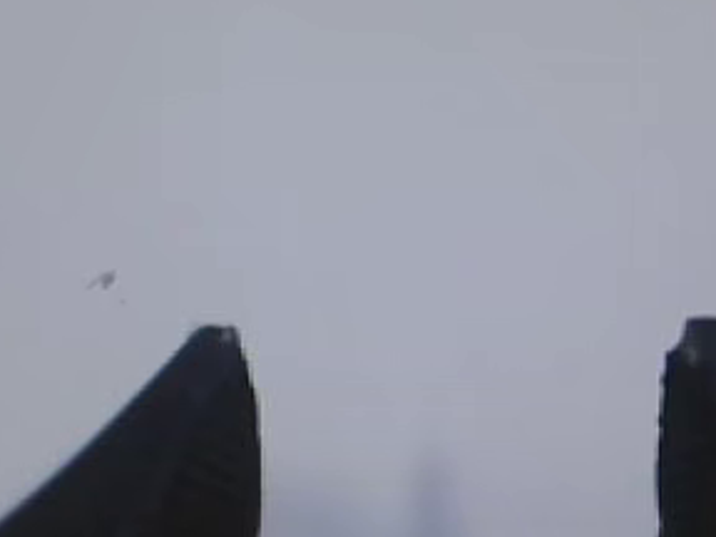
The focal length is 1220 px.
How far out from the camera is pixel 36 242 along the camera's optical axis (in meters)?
0.38

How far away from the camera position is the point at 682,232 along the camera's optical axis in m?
0.37

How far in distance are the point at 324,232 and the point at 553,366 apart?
0.262 feet

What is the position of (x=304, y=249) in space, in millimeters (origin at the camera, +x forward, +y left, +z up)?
(372, 16, 6)

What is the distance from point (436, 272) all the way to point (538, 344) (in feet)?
0.12

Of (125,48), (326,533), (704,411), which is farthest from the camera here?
(125,48)

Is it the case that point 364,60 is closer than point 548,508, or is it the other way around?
point 548,508

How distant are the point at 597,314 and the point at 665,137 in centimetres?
6.8

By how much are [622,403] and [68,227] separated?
0.17m

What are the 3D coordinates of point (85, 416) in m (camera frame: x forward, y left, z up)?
(0.350, 0.073, -0.039)

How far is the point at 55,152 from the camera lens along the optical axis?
1.283ft

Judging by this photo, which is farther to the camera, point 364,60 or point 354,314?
point 364,60

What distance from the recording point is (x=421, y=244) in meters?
0.37

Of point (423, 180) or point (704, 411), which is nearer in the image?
point (704, 411)

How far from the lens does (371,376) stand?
352mm

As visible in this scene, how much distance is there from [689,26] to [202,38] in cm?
16.7

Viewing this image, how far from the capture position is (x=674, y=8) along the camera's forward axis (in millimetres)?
412

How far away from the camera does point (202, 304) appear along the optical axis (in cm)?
36.5

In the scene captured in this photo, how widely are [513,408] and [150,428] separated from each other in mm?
256

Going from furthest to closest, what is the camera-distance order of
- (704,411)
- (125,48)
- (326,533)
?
(125,48), (326,533), (704,411)

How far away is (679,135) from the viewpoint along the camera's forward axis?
0.39m

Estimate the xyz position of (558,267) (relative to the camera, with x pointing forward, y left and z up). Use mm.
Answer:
(366, -60, 0)

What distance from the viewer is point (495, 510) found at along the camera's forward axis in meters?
0.33
